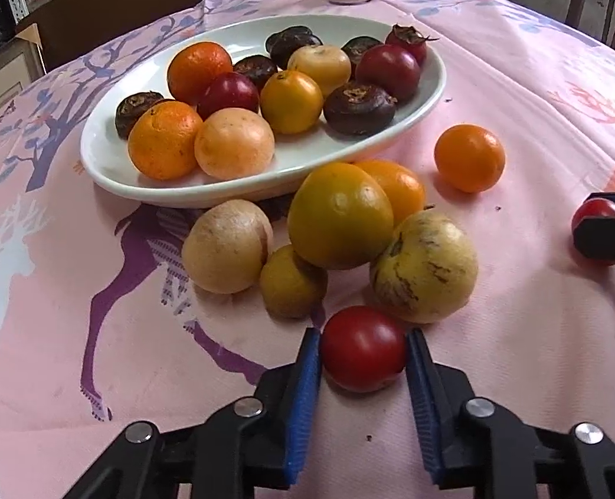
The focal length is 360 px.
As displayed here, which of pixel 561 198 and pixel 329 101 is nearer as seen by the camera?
pixel 561 198

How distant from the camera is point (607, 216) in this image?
0.359 feet

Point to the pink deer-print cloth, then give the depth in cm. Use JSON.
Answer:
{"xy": [516, 57], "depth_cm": 27.0}

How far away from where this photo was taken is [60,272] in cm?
18.3

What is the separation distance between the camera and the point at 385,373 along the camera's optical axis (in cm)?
10.9

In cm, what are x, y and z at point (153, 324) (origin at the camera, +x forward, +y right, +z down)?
(15.5, -7.2, 3.4)

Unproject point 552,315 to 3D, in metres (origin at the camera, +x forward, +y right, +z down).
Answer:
(0.125, 0.101, 0.028)

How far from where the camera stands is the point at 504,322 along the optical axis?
0.424ft

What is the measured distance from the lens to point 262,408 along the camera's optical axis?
0.257ft

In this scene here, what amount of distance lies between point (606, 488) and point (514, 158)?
0.196 metres

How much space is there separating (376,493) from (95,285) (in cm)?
16.7

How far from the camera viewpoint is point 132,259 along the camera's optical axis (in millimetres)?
181

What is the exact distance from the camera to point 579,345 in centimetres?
11.2

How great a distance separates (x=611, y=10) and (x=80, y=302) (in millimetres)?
1105

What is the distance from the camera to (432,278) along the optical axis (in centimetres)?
11.1

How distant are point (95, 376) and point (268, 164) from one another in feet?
0.452

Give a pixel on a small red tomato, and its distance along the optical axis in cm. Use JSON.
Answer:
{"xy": [363, 355], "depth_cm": 10.8}

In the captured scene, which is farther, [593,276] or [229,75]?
[229,75]
